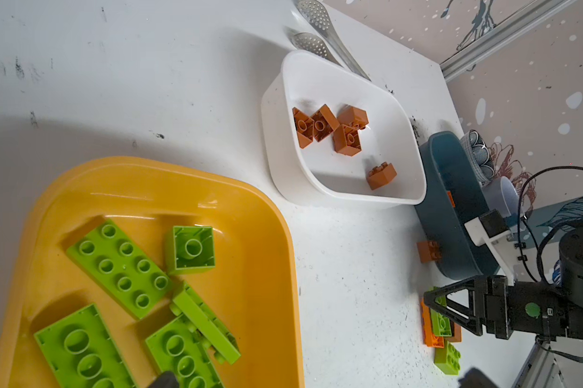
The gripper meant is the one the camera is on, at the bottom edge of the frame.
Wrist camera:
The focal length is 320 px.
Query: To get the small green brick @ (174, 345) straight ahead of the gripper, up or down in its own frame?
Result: down
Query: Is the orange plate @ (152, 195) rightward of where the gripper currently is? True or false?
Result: false
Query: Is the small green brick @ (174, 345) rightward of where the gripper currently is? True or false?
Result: false
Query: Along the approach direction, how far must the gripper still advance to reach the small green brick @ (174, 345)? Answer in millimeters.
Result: 101
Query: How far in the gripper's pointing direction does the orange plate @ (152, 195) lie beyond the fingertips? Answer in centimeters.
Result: 15.0
